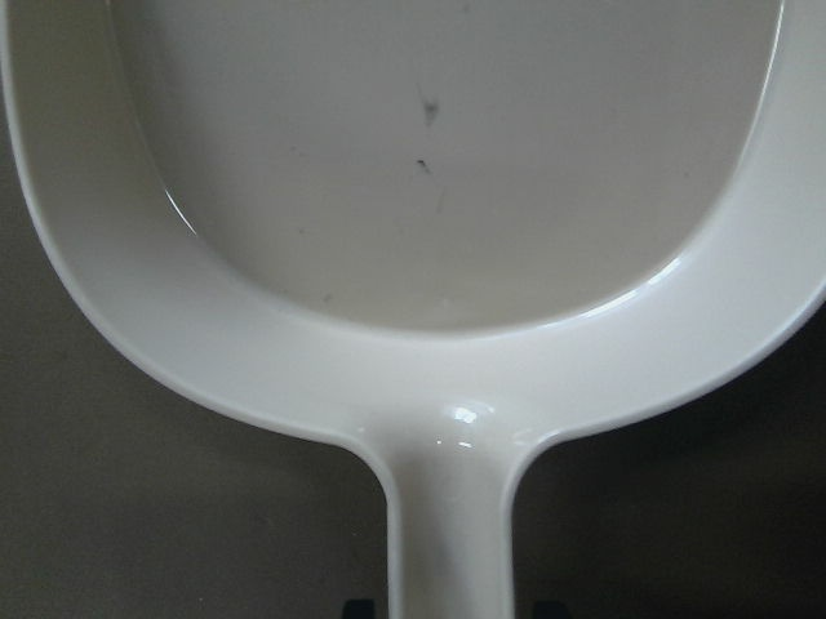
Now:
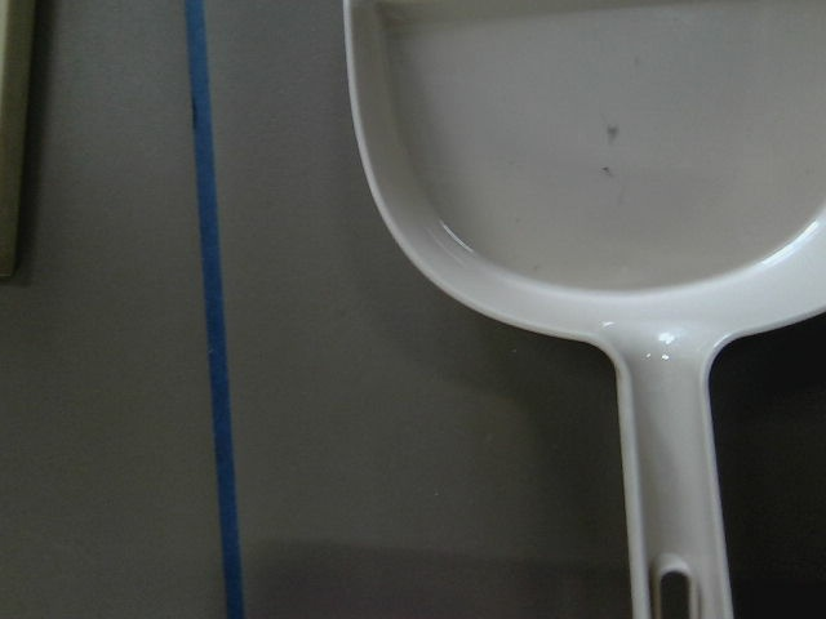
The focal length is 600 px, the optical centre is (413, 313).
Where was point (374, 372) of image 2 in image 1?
[109, 436]
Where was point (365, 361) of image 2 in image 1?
[96, 421]
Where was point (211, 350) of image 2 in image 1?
out of view
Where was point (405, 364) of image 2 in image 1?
[152, 425]
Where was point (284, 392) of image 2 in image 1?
out of view
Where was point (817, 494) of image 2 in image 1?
[682, 591]
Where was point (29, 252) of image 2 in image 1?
out of view
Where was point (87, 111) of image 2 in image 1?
out of view
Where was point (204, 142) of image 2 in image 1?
out of view
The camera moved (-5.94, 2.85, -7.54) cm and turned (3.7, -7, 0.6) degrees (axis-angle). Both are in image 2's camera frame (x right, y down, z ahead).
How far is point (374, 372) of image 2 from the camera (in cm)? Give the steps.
In image 1: (109, 436)
Lens distortion: small
With the camera's turn undone = (109, 436) rotated by (-3.7, 7, -0.6) degrees = (194, 472)
Disparity in x = 194 − 374 = -180 px
Pixels from centre = 194 − 413 = -219 px
Depth = (focal length × move right − pixels from centre × move ahead) / disparity = (600 × (-5.94) − (-219) × (-7.54)) / (-180) = (-3564 − 1651.26) / (-180) = -5215.26 / (-180) = 29.0 cm
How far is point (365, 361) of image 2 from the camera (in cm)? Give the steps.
In image 1: (96, 421)
Lens distortion: small
With the camera's turn undone = (96, 421) rotated by (-3.7, 7, -0.6) degrees = (182, 457)
Disparity in x = 182 − 365 = -183 px
Pixels from centre = 182 − 413 = -231 px
Depth = (focal length × move right − pixels from centre × move ahead) / disparity = (600 × (-5.94) − (-231) × (-7.54)) / (-183) = (-3564 − 1741.74) / (-183) = -5305.74 / (-183) = 29.0 cm
